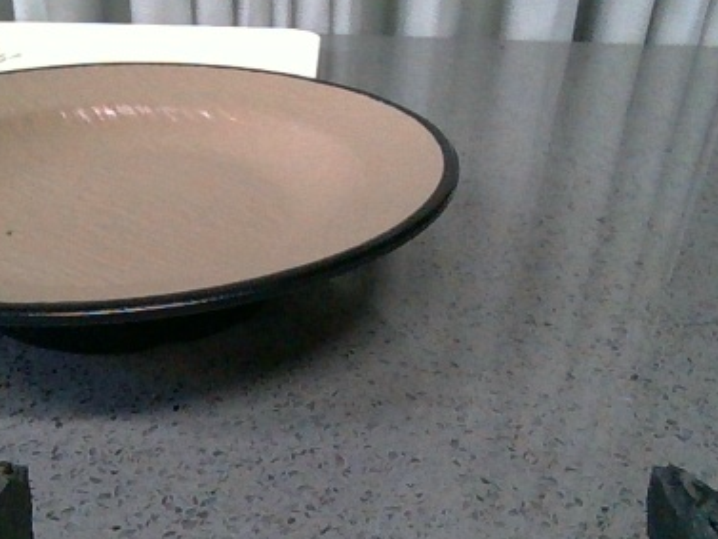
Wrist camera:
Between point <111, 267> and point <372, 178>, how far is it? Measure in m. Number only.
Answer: 0.094
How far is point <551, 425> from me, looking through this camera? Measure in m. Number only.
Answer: 0.210
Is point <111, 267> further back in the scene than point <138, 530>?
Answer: Yes
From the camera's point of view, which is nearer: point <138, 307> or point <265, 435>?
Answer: point <138, 307>
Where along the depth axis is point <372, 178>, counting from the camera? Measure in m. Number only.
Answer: 0.265
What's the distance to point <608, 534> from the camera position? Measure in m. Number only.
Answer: 0.175
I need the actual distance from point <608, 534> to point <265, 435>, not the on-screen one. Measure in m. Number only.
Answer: 0.085
